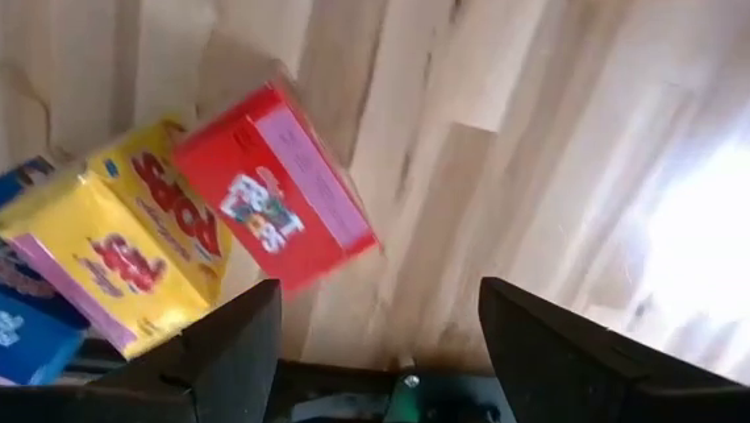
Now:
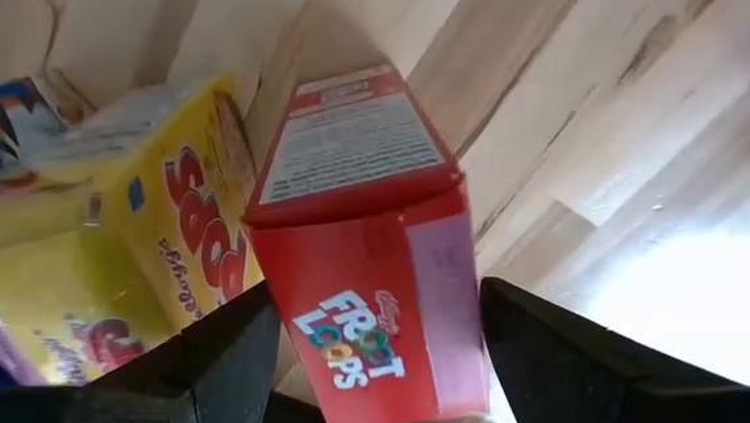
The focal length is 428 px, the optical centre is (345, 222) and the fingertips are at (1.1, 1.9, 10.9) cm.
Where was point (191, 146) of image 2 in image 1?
[150, 152]
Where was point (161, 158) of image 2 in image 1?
[127, 153]
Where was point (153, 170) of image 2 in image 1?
[122, 159]
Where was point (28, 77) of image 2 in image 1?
[39, 155]
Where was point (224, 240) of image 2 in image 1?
[193, 210]
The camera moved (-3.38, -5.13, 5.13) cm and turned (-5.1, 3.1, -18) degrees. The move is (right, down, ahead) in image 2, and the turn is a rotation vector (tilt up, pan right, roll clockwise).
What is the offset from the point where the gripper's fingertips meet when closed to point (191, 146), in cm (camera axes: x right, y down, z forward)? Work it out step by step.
In image 1: (150, 152)
Lens distortion: small
Without the rotation = (150, 152) rotated by (5.1, -3.1, 18) degrees = (156, 46)
Shift in y = 46 - 146 = -100 px
Pixels from centre = 46 - 222 = -176 px
Depth = (focal length * move down - pixels from centre * move ahead) / shift = (428 * (-5.13) - (-176) * 5.13) / (-100) = (-2195.64 - (-902.88)) / (-100) = -1292.76 / (-100) = 12.9 cm
Right of the camera = (x - centre x) * depth / focal length = (191 - 345) * 12.9 / 428 = -4.6 cm
Down from the camera = (y - centre y) * depth / focal length = (146 - 222) * 12.9 / 428 = -2.3 cm
Offset = (right, down, depth) - fingertips = (-4.6, -2.3, 12.9) - (1.1, 1.9, 10.9) = (-5.7, -4.2, 2.0) cm
Is that point where the fingertips would close? no
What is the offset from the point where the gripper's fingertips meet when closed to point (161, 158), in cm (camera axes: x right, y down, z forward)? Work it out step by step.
In image 1: (127, 153)
Lens distortion: small
Without the rotation = (127, 153) rotated by (5.1, -3.1, 18) degrees = (131, 39)
Shift in y = 39 - 158 = -119 px
Pixels from centre = 39 - 222 = -183 px
Depth = (focal length * move down - pixels from centre * move ahead) / shift = (428 * (-5.13) - (-183) * 5.13) / (-119) = (-2195.64 - (-938.79)) / (-119) = -1256.85 / (-119) = 10.6 cm
Right of the camera = (x - centre x) * depth / focal length = (161 - 345) * 10.6 / 428 = -4.6 cm
Down from the camera = (y - centre y) * depth / focal length = (158 - 222) * 10.6 / 428 = -1.6 cm
Offset = (right, down, depth) - fingertips = (-4.6, -1.6, 10.6) - (1.1, 1.9, 10.9) = (-5.7, -3.5, -0.3) cm
Is that point where the fingertips would close? no
